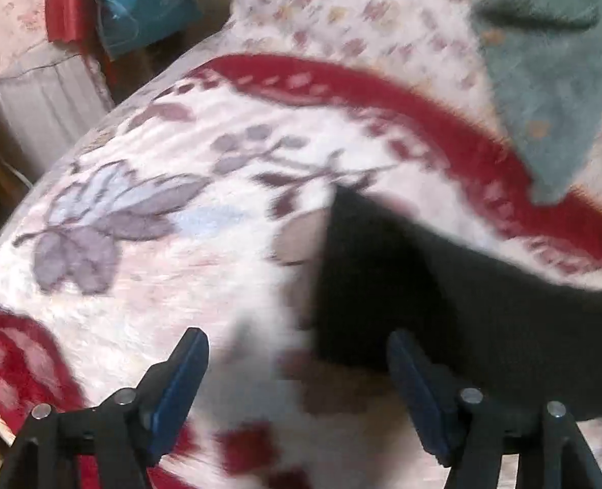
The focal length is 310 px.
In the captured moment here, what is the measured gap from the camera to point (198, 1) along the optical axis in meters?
0.55

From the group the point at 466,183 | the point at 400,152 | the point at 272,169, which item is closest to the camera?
the point at 272,169

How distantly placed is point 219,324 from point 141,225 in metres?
0.09

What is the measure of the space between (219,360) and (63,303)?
11.2 cm

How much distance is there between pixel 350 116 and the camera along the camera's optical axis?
0.943 ft

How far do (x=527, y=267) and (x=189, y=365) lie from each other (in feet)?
1.18

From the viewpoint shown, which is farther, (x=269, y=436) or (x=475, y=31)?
(x=475, y=31)

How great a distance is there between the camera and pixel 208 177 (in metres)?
0.23

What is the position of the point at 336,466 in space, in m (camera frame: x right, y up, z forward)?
(0.019, -0.119, 0.137)

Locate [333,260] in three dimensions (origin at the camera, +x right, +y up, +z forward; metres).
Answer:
(0.020, -0.010, 0.190)

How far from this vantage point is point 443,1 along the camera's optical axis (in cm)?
29.9

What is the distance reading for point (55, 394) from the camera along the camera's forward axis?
12.1cm

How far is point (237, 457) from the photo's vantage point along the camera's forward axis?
0.12 metres

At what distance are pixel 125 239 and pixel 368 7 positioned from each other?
41.3 cm

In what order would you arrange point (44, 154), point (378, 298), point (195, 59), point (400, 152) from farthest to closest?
point (44, 154) > point (195, 59) > point (400, 152) > point (378, 298)

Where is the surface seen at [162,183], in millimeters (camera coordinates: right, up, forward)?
(-106, 47, 220)

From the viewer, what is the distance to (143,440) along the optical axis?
0.06 metres

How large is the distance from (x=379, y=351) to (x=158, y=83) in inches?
19.25

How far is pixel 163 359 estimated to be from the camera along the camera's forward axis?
14.6cm

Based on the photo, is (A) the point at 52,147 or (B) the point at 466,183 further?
(A) the point at 52,147

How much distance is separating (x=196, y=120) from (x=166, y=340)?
213 millimetres

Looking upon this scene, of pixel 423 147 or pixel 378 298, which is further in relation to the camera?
pixel 423 147

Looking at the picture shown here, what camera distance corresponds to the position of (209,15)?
0.59m
